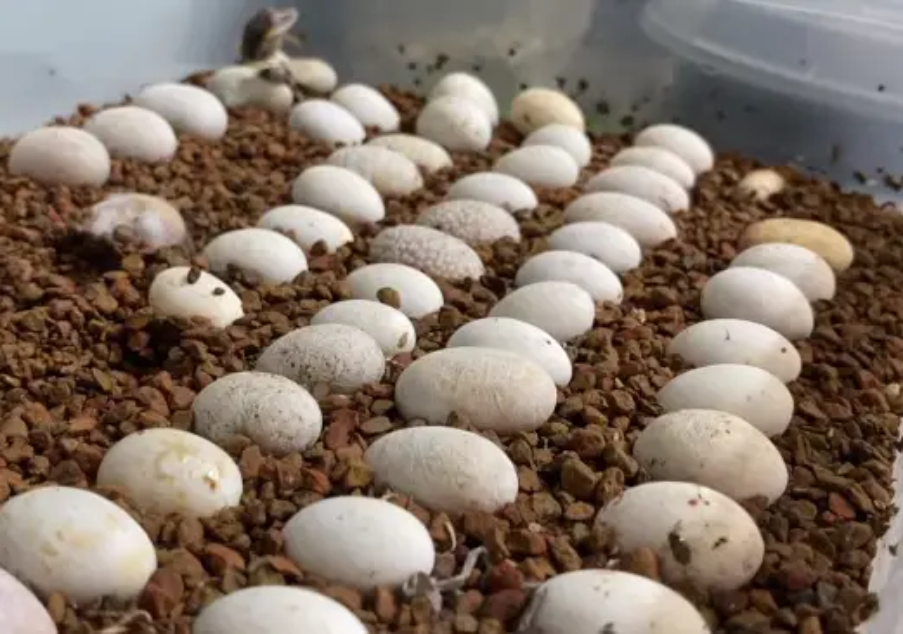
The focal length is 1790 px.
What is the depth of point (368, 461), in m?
0.305
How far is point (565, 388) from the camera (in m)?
0.345
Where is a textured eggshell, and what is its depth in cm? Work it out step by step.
Location: (688, 532)
Edge pixels: (610, 503), (761, 562)
Apparent size = √((761 − 610)² + (562 − 503)²) = 162 px
Actual size ≈ 2.6 cm
Depth = focal length × actual size / apparent size = 1790 × 2.6 / 162 = 28.7 cm
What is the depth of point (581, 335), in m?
0.367
